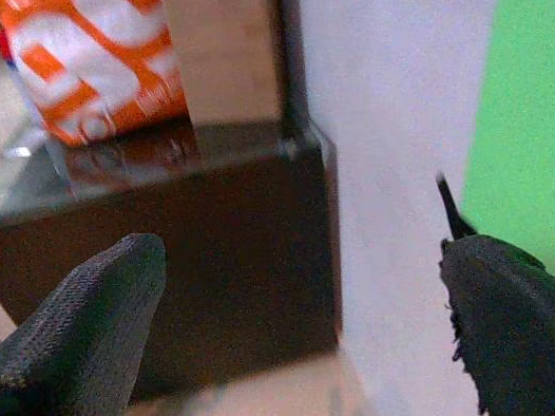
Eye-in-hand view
<question>closer to camera: the point at [156, 22] or the point at [493, 133]?
1: the point at [493, 133]
2: the point at [156, 22]</question>
<answer>1</answer>
<question>Along the viewing direction, how far away is the point at [463, 65]?
1: 7.1 cm
2: 68.6 cm
3: 32.2 cm
4: 15.2 cm</question>
<answer>3</answer>
<question>Tell me how far into the scene the point at [91, 282] sits, measured from the camera.
1: 7.3 cm
2: 14.6 cm</question>
<answer>1</answer>
<question>How far apart are the point at [91, 282] and the point at [136, 312] in real space, point to point?</question>
<answer>1.2 cm</answer>
<question>Could you work out the distance between the point at [460, 70] and the point at [156, 22]?
1: 54.0 cm
2: 34.5 cm</question>
<answer>1</answer>
<question>The point at [368, 97] is how far from the camera?
1: 50.1 cm
2: 19.7 cm
3: 31.4 cm</question>
<answer>1</answer>
